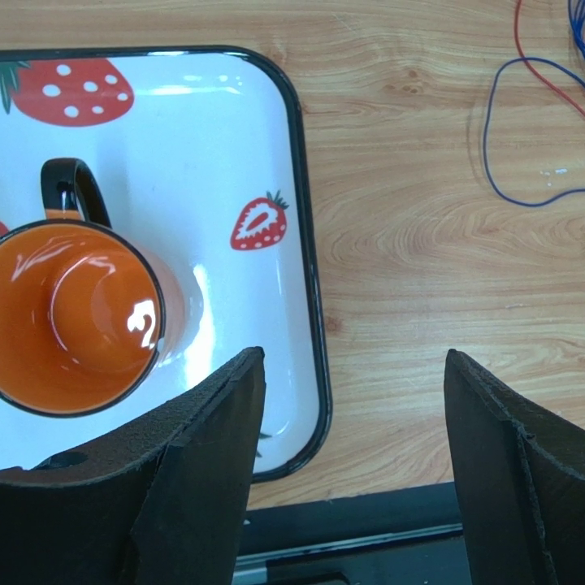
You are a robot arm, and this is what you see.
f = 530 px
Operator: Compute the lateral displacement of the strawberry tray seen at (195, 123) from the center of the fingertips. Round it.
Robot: Left: 4 in
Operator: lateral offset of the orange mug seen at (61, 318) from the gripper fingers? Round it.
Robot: Left: 7 in
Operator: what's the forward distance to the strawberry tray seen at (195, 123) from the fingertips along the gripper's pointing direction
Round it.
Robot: Roughly 8 in
